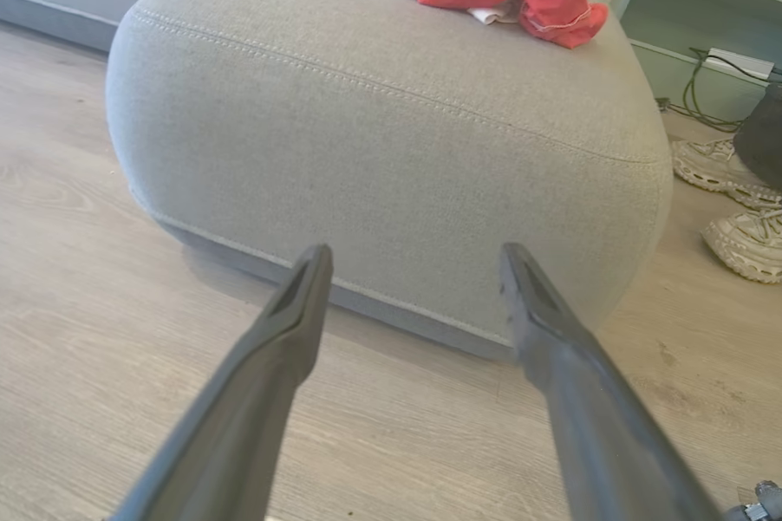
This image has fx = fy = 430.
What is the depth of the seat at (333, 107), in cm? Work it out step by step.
Physical span ≈ 53.7 cm
Opposite edges: (118, 28), (663, 229)
Apparent span = √((663 − 118)² + (229 − 28)²) = 581 px
Distance from the camera = focal length × physical span ÷ apparent span = 430 × 53.7 ÷ 581 = 39.7 cm
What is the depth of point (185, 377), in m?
0.47
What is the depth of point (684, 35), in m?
1.65
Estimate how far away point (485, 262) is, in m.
0.40
